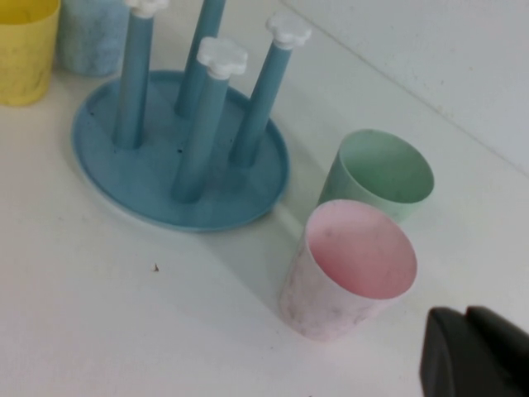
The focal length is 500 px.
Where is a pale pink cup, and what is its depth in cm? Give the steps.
Position in the image: (355, 260)
Edges: (327, 340), (376, 209)
Size in the image = √((376 - 327)² + (340 - 209)²) = 140 px
Real size ≈ 9.9 cm
Distance from the camera = focal length × real size / size in the image = 500 × 9.9 / 140 = 35.4 cm
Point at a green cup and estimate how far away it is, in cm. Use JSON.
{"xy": [378, 171], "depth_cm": 42.3}
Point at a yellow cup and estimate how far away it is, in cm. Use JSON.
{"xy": [19, 45], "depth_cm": 37.1}
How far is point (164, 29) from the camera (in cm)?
55.4
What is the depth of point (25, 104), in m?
0.421
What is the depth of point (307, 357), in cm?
35.6
